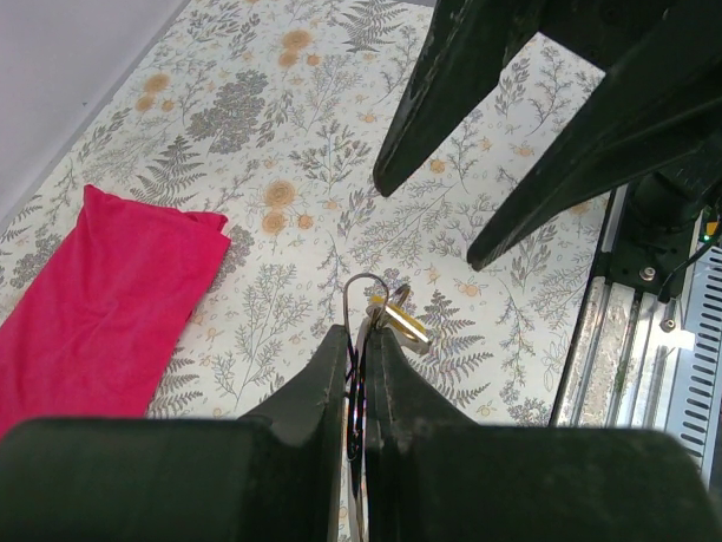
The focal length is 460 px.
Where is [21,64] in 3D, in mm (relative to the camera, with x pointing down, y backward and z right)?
(-268, -601, -441)

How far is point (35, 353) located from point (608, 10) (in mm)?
590

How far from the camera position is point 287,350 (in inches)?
19.03

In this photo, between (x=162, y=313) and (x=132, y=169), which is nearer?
(x=162, y=313)

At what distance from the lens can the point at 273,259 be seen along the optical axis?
534 millimetres

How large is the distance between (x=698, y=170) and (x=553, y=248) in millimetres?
150

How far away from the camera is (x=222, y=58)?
2.297ft

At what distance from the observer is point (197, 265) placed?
0.525 m

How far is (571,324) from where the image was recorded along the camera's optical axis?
1.494ft

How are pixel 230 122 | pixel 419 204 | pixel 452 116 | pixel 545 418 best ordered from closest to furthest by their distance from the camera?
pixel 452 116 < pixel 545 418 < pixel 419 204 < pixel 230 122

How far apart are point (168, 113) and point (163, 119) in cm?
1.2

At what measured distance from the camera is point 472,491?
30 millimetres

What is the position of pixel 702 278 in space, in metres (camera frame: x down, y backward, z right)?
(0.007, -0.457, 0.348)

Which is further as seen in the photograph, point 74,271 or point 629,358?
point 74,271

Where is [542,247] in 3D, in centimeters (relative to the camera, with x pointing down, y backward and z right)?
(-2.6, -49.6, 19.7)

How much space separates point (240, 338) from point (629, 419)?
1.285 ft

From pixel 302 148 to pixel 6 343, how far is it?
1.342ft

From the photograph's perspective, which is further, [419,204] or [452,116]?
[419,204]

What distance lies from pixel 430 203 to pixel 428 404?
0.472 m

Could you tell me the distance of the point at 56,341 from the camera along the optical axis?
1.662ft

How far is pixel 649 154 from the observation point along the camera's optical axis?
0.131 meters

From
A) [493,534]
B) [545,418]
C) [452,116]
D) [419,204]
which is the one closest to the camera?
[493,534]

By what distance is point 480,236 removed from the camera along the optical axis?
120 millimetres
